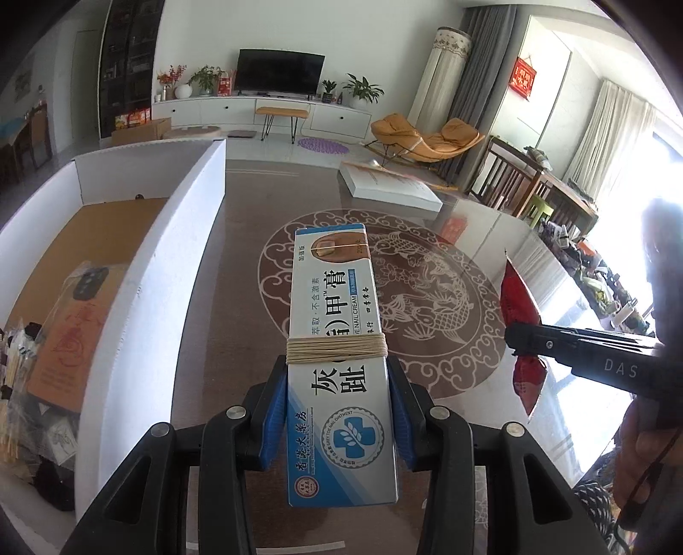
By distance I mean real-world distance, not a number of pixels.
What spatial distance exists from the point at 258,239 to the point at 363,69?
2.94 m

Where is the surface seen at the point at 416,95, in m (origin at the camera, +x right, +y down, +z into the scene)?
(0.898, -2.181, 2.176)

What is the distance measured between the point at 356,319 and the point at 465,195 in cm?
275.8

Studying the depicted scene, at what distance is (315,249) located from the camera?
0.471 ft

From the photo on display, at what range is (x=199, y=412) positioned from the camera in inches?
6.95

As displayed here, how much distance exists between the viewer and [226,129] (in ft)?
7.25

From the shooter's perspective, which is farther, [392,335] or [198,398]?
[392,335]

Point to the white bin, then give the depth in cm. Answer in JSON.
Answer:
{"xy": [158, 277], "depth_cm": 15.0}

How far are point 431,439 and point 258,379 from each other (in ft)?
0.57

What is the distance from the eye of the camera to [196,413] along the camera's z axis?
175mm

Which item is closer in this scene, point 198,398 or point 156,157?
point 198,398

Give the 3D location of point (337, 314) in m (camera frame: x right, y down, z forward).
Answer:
(0.001, 0.009, 0.119)

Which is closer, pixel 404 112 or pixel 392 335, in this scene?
pixel 392 335

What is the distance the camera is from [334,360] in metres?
0.11

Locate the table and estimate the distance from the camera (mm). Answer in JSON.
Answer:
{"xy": [239, 299], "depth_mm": 261}

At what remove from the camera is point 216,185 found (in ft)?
1.01

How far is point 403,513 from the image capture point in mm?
152

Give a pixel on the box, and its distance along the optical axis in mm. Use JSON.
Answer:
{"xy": [343, 302], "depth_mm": 122}

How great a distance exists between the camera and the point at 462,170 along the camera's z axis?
2250 mm

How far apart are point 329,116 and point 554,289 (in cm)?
267.8
